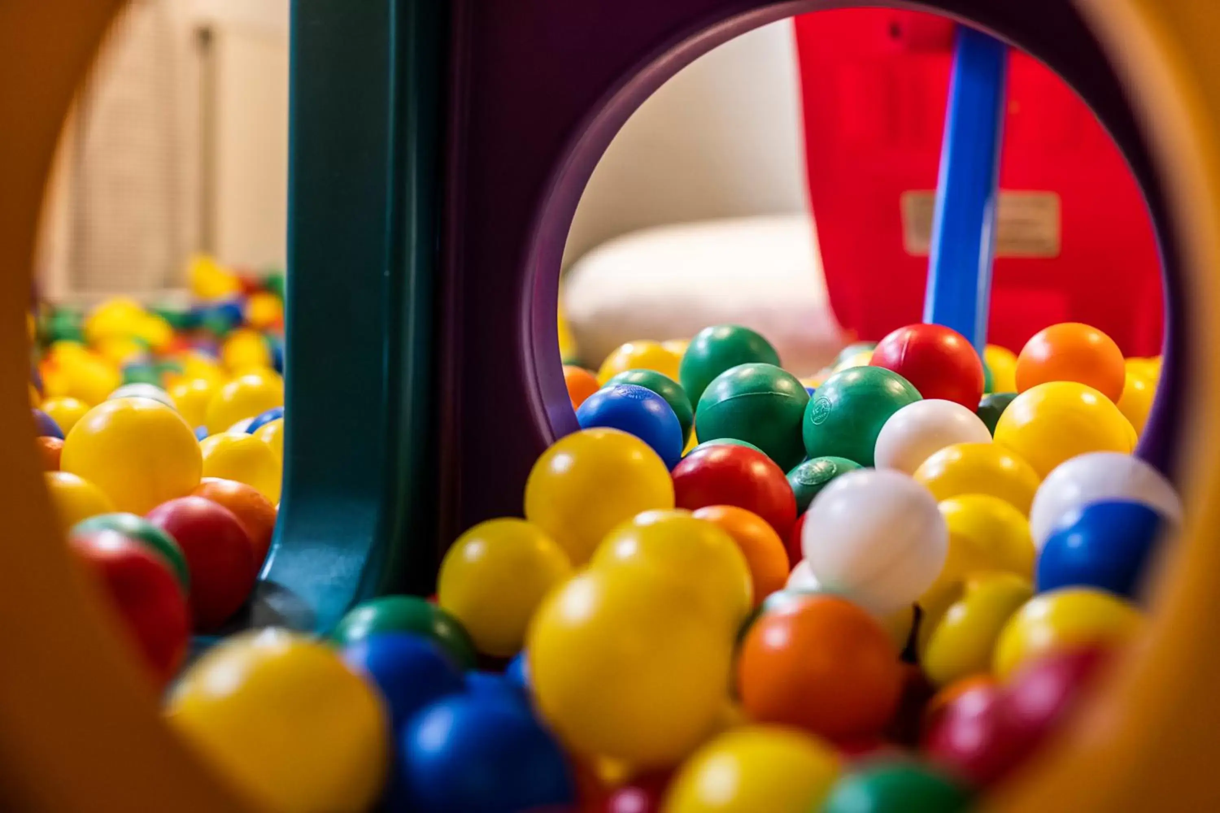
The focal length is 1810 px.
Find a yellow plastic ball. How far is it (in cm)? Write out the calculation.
Position in the image: (628, 667)
Edge pixels: (538, 611), (716, 723)
Apparent size = √((716 - 538)² + (723 - 611)²) = 210 px
True size ≈ 7.6 cm
Depth = focal length · true size / apparent size = 1810 · 7.6 / 210 = 65.5 cm
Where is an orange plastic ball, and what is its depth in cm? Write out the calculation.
Position in the image: (820, 668)
Edge pixels: (739, 655), (902, 684)
Apparent size = √((902 - 739)² + (684 - 655)²) = 166 px
True size ≈ 6.2 cm
Depth = focal length · true size / apparent size = 1810 · 6.2 / 166 = 67.6 cm
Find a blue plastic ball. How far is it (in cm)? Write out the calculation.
Position in the image: (1101, 547)
Edge pixels: (1037, 573), (1164, 522)
Apparent size = √((1164 - 1037)² + (573 - 522)²) = 137 px
True size ≈ 5.5 cm
Depth = focal length · true size / apparent size = 1810 · 5.5 / 137 = 72.7 cm
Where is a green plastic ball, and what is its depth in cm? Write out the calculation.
Position in the image: (406, 623)
Edge pixels: (344, 616), (472, 641)
Apparent size = √((472 - 344)² + (641 - 616)²) = 130 px
True size ≈ 5.4 cm
Depth = focal length · true size / apparent size = 1810 · 5.4 / 130 = 75.2 cm
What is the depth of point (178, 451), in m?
0.94
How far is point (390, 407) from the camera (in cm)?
87.7
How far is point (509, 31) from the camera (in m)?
0.90
